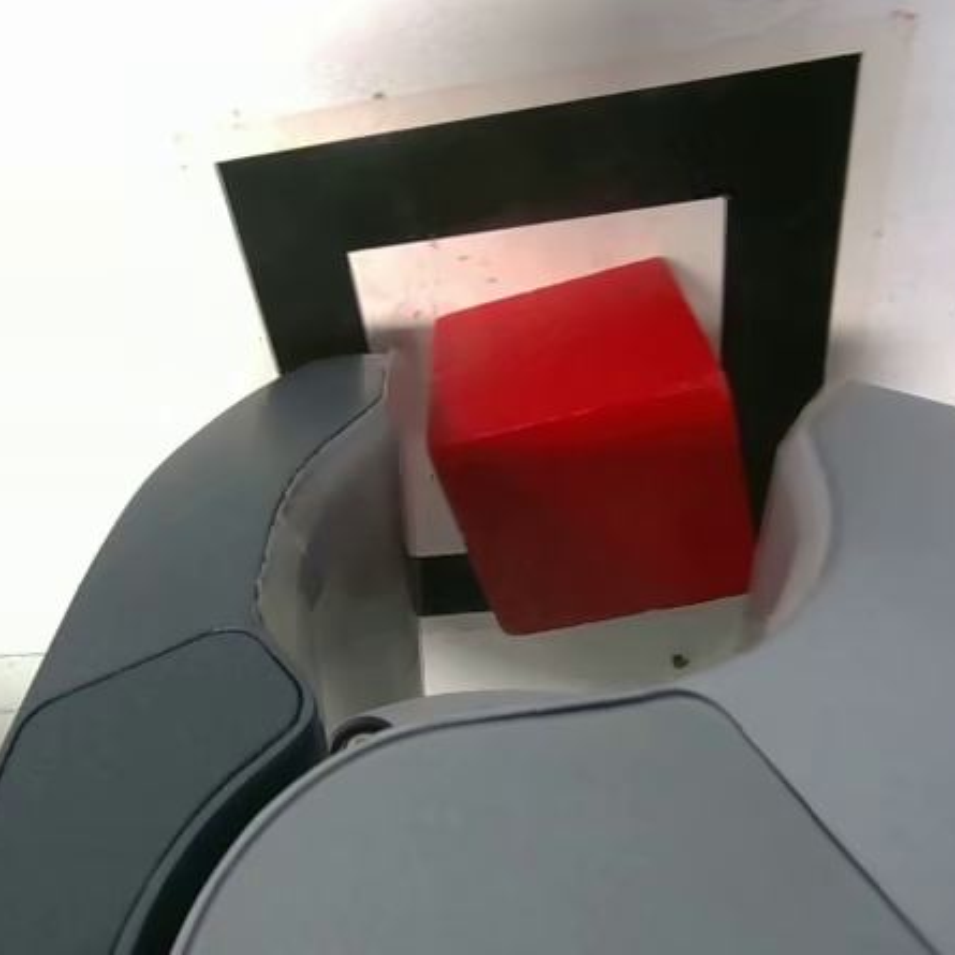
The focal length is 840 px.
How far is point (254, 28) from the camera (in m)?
0.12
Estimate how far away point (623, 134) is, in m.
0.13
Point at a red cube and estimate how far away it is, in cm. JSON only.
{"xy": [582, 434], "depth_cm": 11.2}
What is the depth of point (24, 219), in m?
0.14
